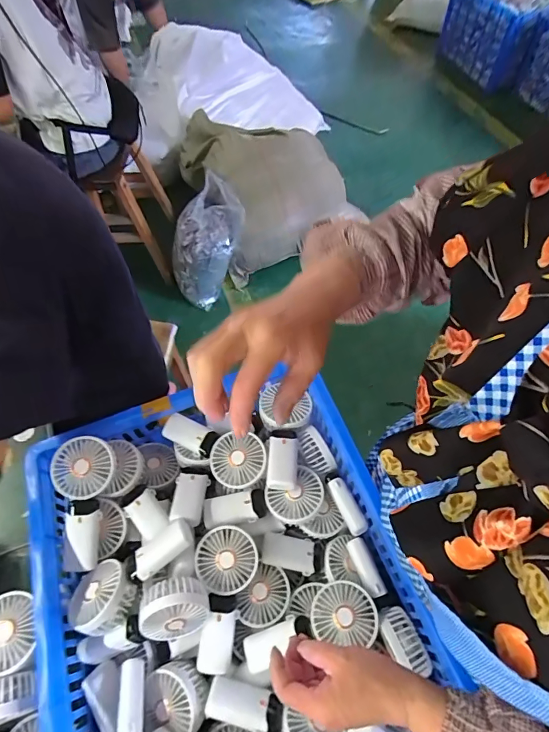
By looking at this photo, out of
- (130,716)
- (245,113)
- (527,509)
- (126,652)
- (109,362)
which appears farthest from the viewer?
(245,113)

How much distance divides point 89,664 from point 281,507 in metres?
0.321

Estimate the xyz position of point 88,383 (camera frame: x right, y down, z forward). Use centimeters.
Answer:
(-32.3, 3.1, 70.3)

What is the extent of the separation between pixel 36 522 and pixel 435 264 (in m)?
0.610

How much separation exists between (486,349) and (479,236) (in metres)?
0.079

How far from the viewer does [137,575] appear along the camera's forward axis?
0.535m

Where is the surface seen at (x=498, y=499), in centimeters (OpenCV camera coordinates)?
(12.7, 7.6, 23.1)

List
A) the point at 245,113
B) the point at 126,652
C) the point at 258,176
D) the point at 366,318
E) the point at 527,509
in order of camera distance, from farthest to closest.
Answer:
the point at 245,113 → the point at 258,176 → the point at 126,652 → the point at 366,318 → the point at 527,509

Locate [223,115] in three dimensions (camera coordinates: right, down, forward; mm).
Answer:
(-234, -1162, 1885)

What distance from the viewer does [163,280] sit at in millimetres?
1679

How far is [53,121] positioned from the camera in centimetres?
117.9

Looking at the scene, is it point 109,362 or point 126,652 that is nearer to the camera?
point 126,652

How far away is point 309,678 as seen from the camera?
1.355 feet

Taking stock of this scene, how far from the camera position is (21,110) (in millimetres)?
1129

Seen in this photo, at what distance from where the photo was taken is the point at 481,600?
0.254 metres

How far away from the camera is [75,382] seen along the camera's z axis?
676 mm

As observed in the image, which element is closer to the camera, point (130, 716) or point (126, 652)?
point (130, 716)

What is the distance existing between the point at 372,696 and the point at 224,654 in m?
0.278

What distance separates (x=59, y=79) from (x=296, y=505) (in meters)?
1.260

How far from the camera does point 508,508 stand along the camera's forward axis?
0.222m

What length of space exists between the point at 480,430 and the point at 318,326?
0.132 meters

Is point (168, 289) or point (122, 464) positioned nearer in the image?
point (122, 464)

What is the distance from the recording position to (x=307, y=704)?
14.16 inches
